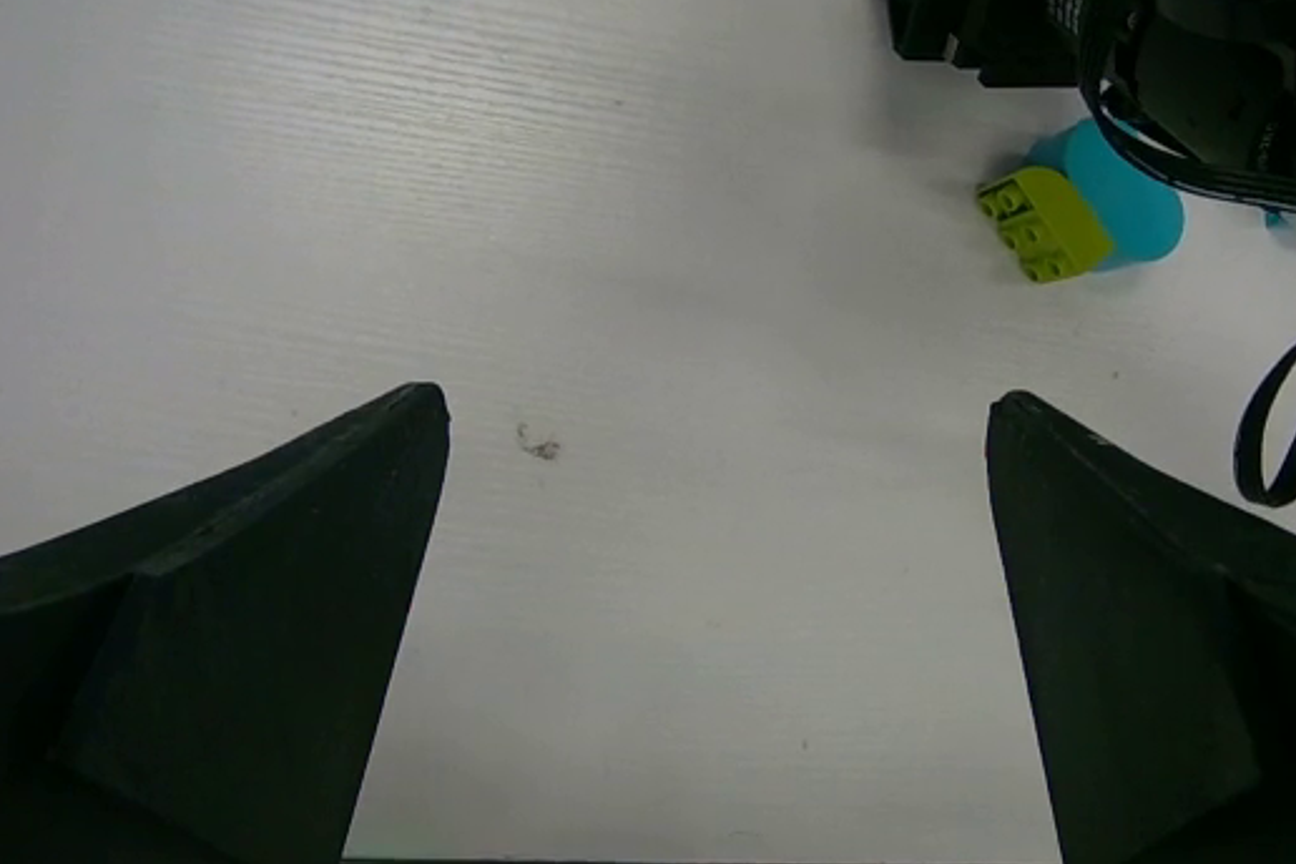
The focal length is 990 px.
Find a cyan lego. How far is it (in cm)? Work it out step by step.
Position in the image: (1128, 194)
Opposite edges: (1069, 128), (1157, 260)
Apparent size = sqrt((1157 - 1069)^2 + (260 - 128)^2) = 159 px
Physical size: about 6.1 cm
Distance = focal length * physical size / apparent size = 990 * 6.1 / 159 = 38.0 cm
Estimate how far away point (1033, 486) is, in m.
0.125
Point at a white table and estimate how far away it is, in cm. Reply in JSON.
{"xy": [455, 56], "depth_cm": 35.3}
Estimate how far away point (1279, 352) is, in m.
0.426
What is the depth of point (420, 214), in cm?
34.4
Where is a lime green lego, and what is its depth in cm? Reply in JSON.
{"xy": [1041, 222], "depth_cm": 37.2}
